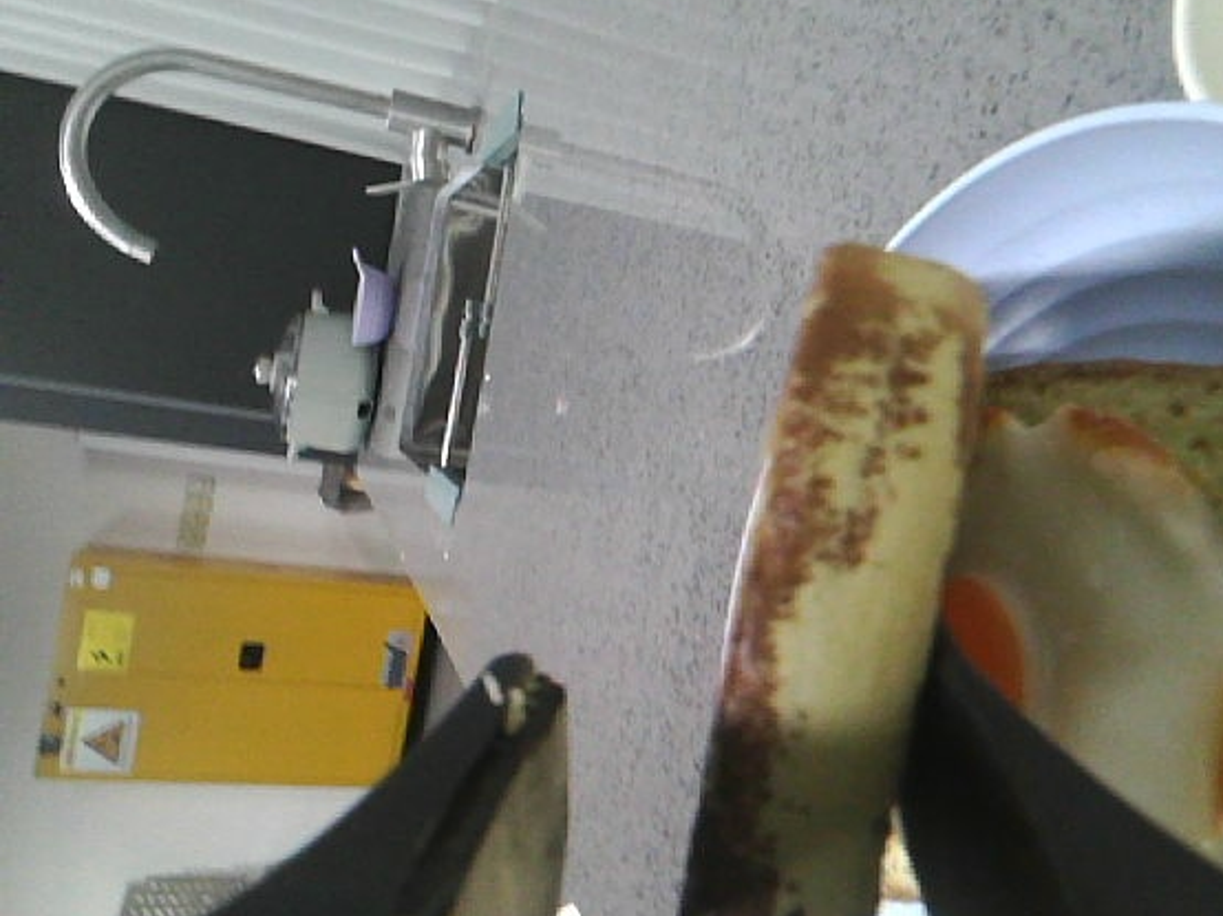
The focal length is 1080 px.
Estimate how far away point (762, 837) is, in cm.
9.8
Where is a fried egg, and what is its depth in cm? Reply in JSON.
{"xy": [1104, 614], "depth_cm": 16.0}
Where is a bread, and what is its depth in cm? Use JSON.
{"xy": [851, 590], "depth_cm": 9.4}
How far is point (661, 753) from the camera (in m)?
0.391
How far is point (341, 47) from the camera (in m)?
1.343
